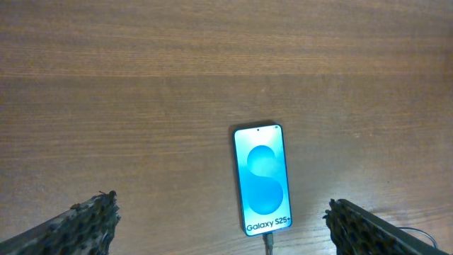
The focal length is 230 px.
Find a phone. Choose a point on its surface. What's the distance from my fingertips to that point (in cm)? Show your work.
Where the fingertips would meet: at (224, 209), depth ≈ 9.5 cm
Phone: at (258, 142), depth ≈ 32.9 cm
Forward = object depth - fingertip depth = 32.9 - 9.5 = 23.4 cm
Right of the fingertips ≈ 4.6 cm
Down from the fingertips ≈ -1.3 cm
Straight-line distance = sqrt(forward^2 + right^2 + down^2) = sqrt(23.4^2 + 4.6^2 + (-1.3)^2) = 23.9 cm
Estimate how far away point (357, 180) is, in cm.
38.5
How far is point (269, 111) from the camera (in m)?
0.346
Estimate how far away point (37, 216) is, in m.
0.275
